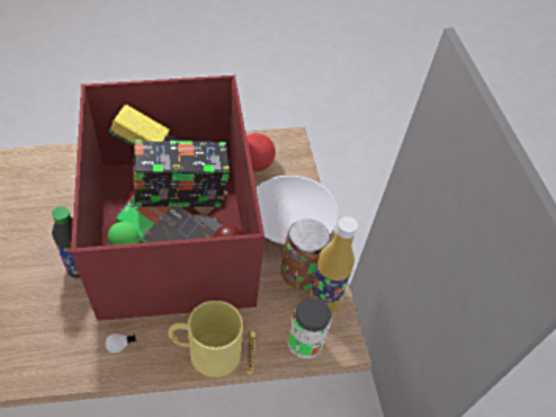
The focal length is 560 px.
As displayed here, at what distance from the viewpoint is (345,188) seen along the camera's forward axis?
92.45 inches

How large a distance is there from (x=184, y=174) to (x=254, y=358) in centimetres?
34.5

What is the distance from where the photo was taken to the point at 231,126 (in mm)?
1213

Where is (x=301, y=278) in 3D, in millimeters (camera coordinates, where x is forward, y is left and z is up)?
(1038, -43, -130)

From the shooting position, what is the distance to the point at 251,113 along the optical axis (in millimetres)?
2601

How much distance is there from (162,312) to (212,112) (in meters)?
0.434

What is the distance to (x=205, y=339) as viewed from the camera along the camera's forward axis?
0.982 metres

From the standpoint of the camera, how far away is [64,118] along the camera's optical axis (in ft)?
8.161

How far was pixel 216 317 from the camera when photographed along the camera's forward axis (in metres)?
0.952

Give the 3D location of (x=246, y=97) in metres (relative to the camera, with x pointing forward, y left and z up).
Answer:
(2.668, 0.151, 0.513)

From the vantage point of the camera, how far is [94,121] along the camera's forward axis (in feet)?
3.730

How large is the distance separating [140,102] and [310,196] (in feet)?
1.323

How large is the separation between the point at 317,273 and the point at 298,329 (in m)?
0.115

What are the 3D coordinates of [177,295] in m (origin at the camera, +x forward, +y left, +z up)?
(0.965, 0.177, -0.153)

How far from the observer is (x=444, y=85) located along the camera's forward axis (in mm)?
1260

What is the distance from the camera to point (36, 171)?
1.211 metres
